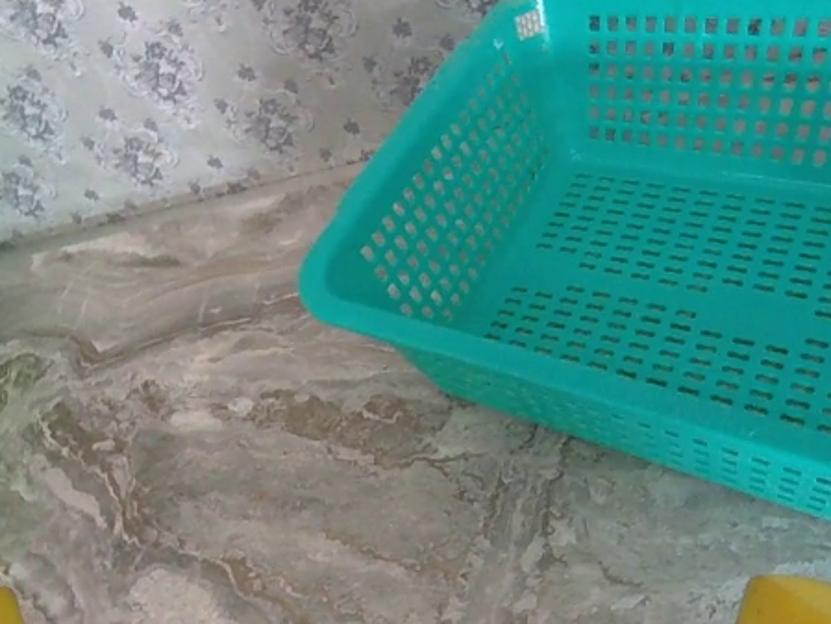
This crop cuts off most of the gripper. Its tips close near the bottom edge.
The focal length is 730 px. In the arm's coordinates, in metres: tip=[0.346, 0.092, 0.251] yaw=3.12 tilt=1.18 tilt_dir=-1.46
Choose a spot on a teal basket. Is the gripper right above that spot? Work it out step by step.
Teal basket: pixel (657, 226)
Spot straight below the gripper: below the picture
Offset right in the picture ≈ 0.102 m
Offset up in the picture ≈ 0.287 m
Picture right, in the arm's axes = (cos(yaw), sin(yaw)) = (cos(3.12), sin(3.12)) = (-1.000, 0.022)
Picture up, in the arm's axes = (-sin(yaw), cos(yaw)) = (-0.022, -1.000)
Move = offset right · picture right + offset up · picture up = 0.102 · (-1.000, 0.022) + 0.287 · (-0.022, -1.000) = (-0.108, -0.285) m
Goal = tip + move = (0.346, 0.092) + (-0.108, -0.285) = (0.238, -0.193) m
Length of the move = √((-0.108)² + (-0.285)²) = 0.305 m
Lined up (within 0.02 m)? 0.305 ≥ 0.02, so no
